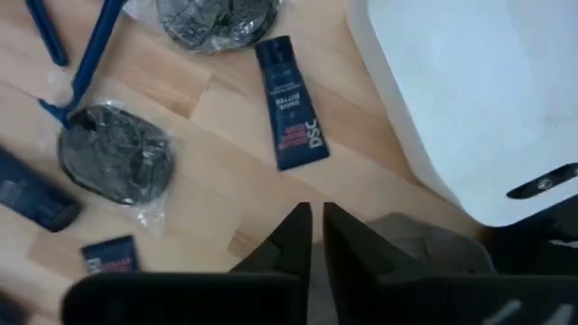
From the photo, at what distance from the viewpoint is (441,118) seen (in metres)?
0.251

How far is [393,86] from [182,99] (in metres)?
0.166

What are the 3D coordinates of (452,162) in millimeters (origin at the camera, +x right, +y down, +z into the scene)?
(143, -1, 255)

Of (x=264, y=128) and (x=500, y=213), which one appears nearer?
(x=500, y=213)

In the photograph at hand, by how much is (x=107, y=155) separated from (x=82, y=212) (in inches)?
2.37

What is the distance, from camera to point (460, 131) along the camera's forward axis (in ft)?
0.829

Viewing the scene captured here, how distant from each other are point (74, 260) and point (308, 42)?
276mm

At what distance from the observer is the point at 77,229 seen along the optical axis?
252mm

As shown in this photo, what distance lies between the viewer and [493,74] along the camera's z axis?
0.248 m

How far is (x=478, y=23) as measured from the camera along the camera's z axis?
0.798 feet

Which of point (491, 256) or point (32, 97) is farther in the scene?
point (491, 256)

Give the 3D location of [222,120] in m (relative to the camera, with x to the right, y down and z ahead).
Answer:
(-0.056, -0.036, 0.247)

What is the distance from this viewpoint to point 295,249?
68 millimetres

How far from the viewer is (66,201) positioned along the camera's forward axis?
0.239m

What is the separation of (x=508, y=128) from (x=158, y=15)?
1.019 feet

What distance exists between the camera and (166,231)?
25.5 centimetres

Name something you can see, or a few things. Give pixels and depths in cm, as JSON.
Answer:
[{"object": "blue razor", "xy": [90, 60], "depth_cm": 22.1}, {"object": "wrapped dark tin", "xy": [115, 152], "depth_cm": 23.5}, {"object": "dark-blue tube", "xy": [291, 103], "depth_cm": 23.9}]
